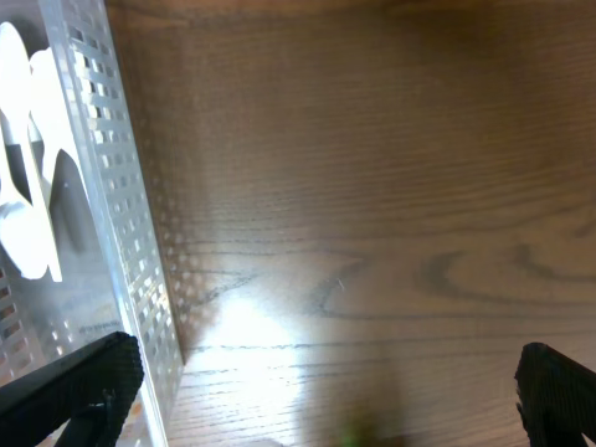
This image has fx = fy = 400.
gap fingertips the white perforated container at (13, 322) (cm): 29.6
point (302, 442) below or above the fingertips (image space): below
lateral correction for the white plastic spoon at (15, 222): left
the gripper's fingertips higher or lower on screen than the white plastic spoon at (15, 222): lower
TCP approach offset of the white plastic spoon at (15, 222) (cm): 17.2
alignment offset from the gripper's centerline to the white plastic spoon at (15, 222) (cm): left: 21.1, then down: 4.2
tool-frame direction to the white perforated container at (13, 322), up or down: down
